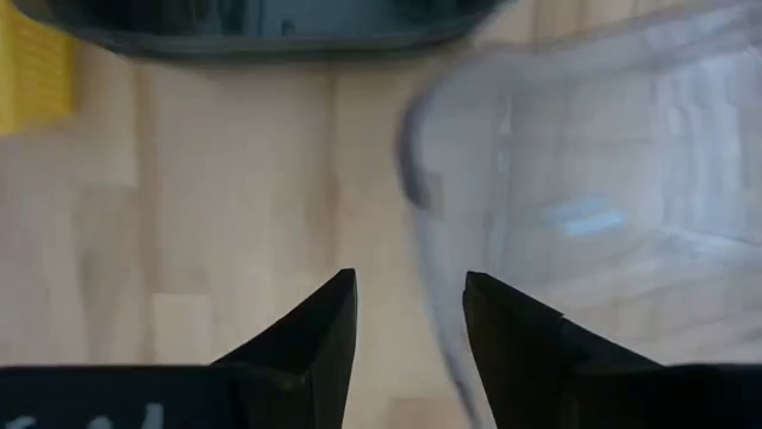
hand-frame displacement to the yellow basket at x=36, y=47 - 21 cm left, 7 cm up, 15 cm forward
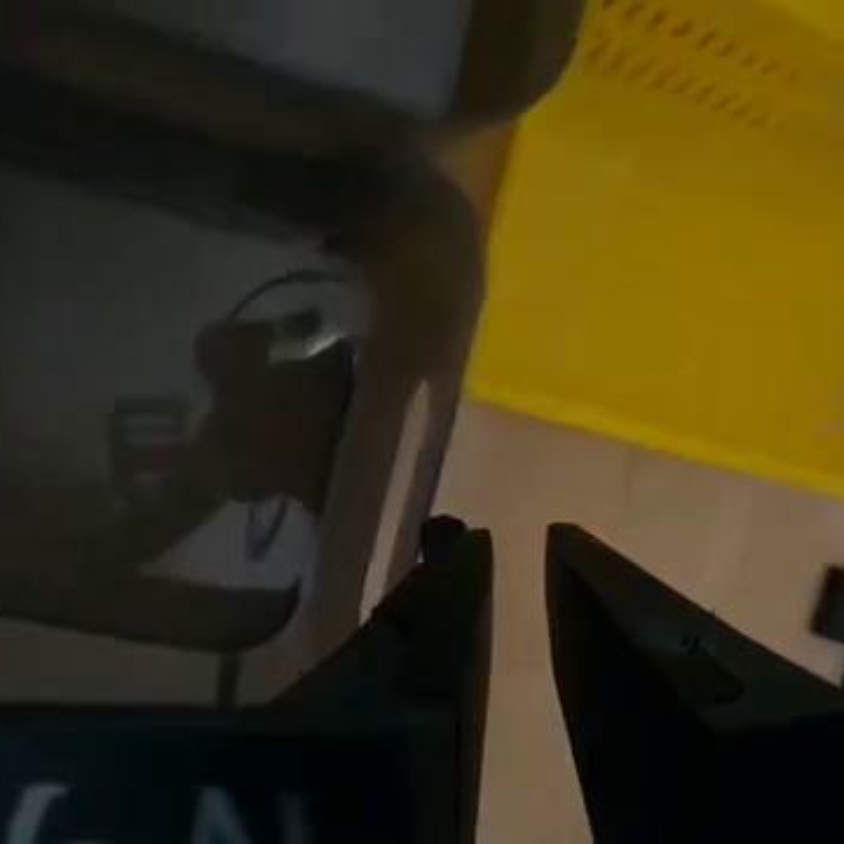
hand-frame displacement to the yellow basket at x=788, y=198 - 10 cm right, 4 cm up, 17 cm forward
